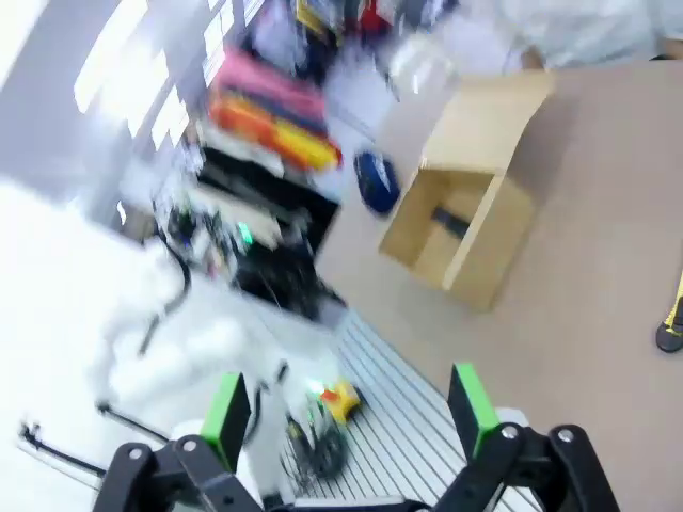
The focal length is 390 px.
Quick check: how far is the surface at (x=639, y=138) from the surface at (x=43, y=291) (feet)? Reply in plain English.

I get 7.4 feet.

which of the surface at (x=43, y=291) and the surface at (x=554, y=155) does the camera see from farther away
Reply in plain English.

That would be the surface at (x=43, y=291).

Along the viewing direction, how far away is the surface at (x=256, y=196) (feet)? Reply in plain English.

I'd say 6.9 feet.

